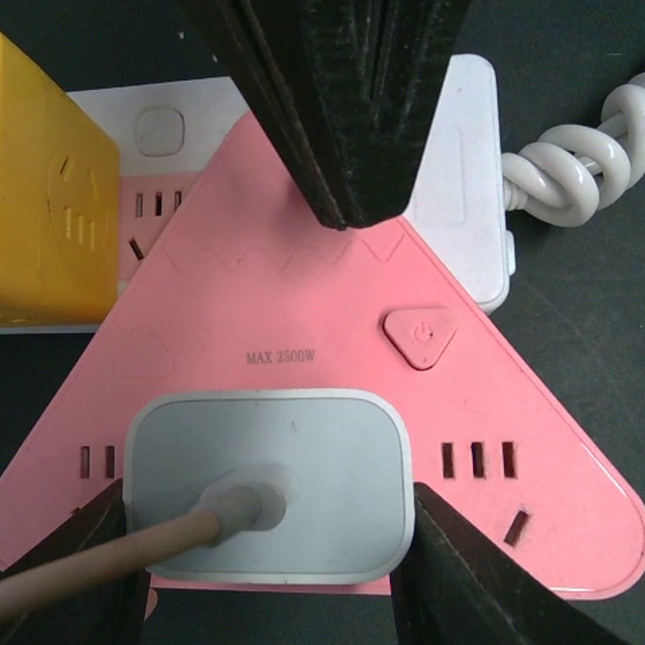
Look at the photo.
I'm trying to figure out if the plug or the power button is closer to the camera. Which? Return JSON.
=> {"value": "plug"}
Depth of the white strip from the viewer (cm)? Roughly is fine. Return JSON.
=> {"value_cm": 15}
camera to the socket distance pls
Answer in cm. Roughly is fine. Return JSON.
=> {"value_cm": 12}
